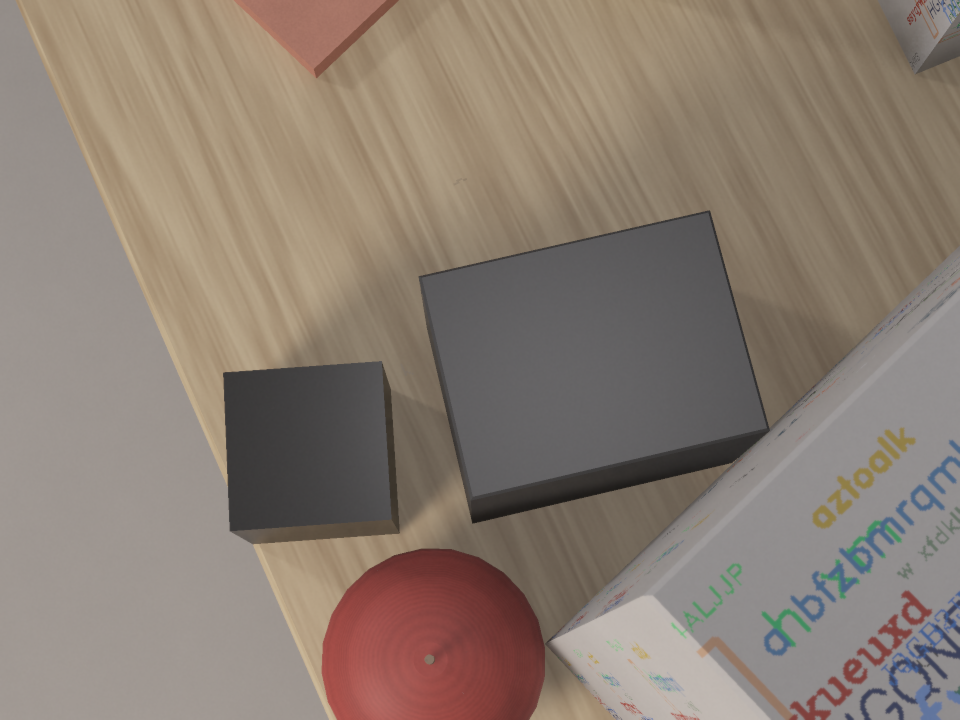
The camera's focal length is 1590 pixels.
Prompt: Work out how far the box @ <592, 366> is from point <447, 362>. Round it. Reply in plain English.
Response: The distance is about 4 cm.

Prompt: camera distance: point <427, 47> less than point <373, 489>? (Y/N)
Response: N.

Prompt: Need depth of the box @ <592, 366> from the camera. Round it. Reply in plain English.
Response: It's roughly 43 cm from the lens.

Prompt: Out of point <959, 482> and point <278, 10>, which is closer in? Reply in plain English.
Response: Closer: point <959, 482>

